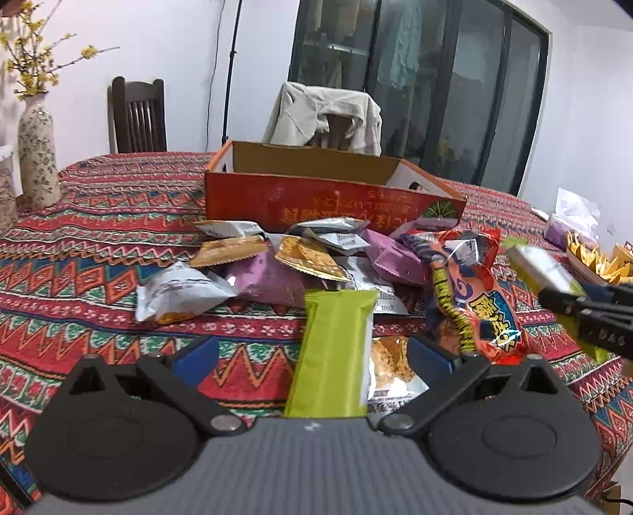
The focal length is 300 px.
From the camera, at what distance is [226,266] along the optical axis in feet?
0.763

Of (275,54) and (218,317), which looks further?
(275,54)

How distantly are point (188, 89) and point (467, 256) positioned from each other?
155.8 centimetres

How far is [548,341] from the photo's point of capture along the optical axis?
8.61 inches

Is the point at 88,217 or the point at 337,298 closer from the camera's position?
the point at 337,298

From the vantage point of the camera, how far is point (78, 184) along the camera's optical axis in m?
0.410

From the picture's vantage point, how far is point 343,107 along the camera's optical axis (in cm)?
121.2

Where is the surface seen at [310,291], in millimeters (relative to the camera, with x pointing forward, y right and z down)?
(223, -2, 21)

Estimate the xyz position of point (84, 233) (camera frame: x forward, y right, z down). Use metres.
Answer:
(0.270, -0.269, -0.035)

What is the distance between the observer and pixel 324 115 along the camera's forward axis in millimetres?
1235

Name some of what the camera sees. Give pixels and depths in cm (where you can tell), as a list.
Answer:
- flower vase (38, 159)
- open red cardboard box (328, 198): 31.4 cm
- red chips bag (475, 305): 18.2 cm

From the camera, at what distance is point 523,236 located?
1.593 ft

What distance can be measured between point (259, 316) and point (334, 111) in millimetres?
1252

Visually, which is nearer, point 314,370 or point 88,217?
point 314,370

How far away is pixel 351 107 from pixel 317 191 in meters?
1.121

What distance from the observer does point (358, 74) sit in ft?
6.033

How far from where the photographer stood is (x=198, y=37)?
1.162m

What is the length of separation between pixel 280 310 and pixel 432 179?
1.089 ft
